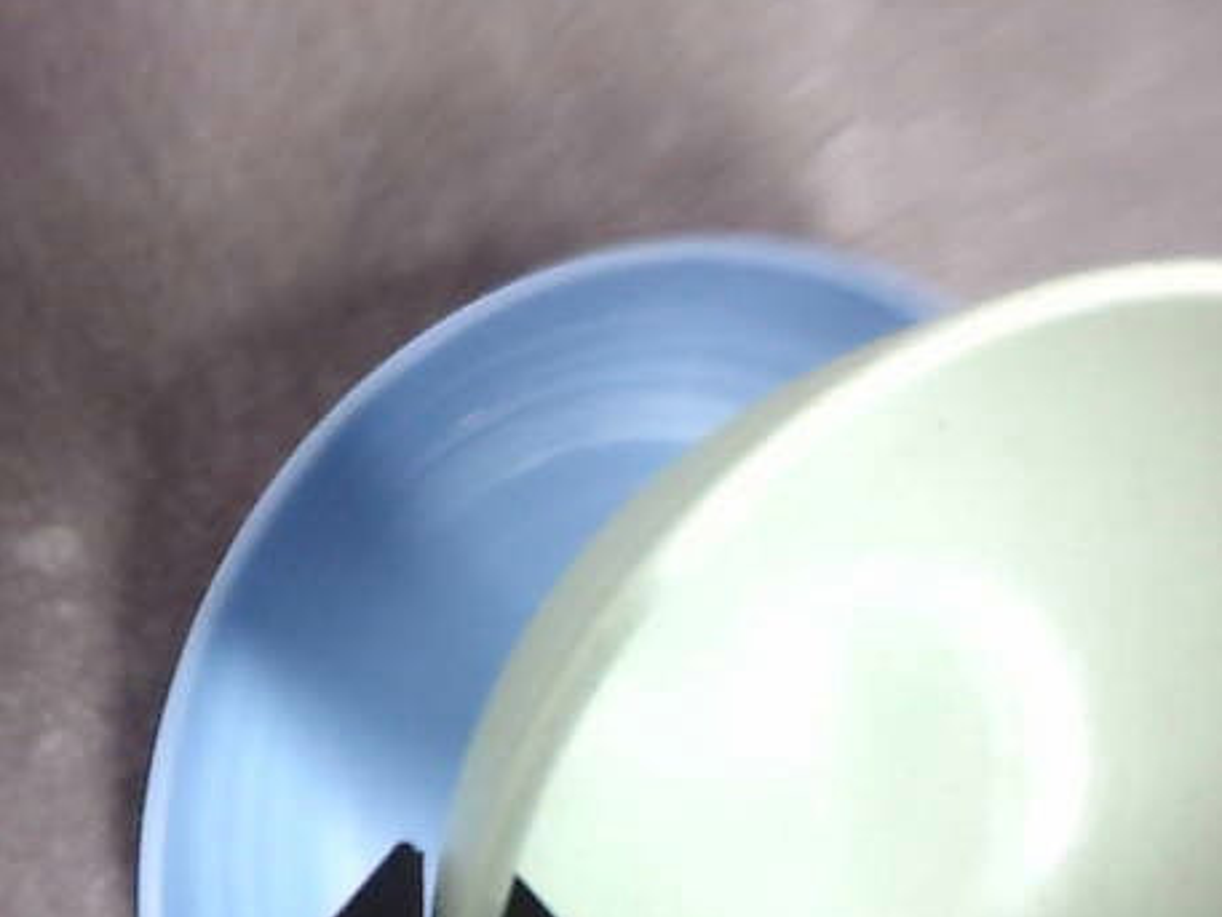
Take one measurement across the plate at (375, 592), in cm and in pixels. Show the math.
Real span: about 14.4 cm
Edges: (140, 894), (743, 239)
Span in pixels = sqrt((743 - 140)^2 + (894 - 239)^2) = 890 px
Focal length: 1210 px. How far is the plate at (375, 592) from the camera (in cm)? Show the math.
Depth = focal length * real span / span in pixels = 1210 * 14.4 / 890 = 19.6 cm
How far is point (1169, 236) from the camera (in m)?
0.275
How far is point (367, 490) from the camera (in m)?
0.195
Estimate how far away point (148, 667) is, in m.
0.201
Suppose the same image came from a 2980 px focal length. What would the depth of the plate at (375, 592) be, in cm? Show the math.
Depth = focal length * real span / span in pixels = 2980 * 14.4 / 890 = 48.2 cm
